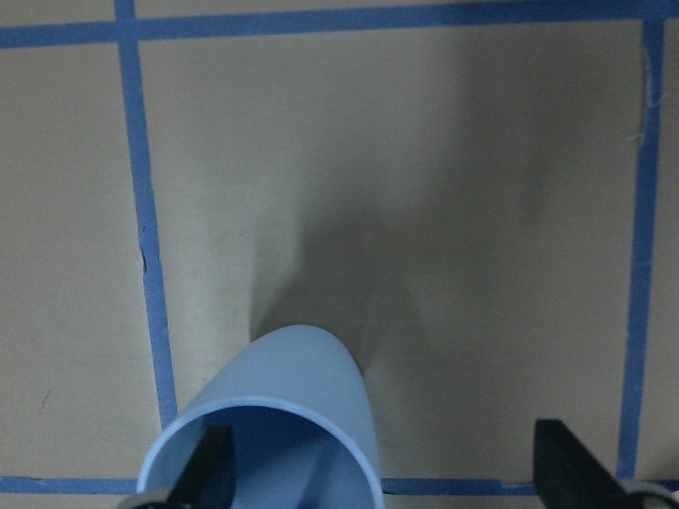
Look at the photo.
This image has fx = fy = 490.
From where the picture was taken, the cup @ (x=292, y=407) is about fourteen centimetres away.
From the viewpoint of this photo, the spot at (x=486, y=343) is twenty-three centimetres away.
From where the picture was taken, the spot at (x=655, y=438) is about twenty-three centimetres away.
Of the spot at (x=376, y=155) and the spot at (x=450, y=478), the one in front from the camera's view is the spot at (x=376, y=155).
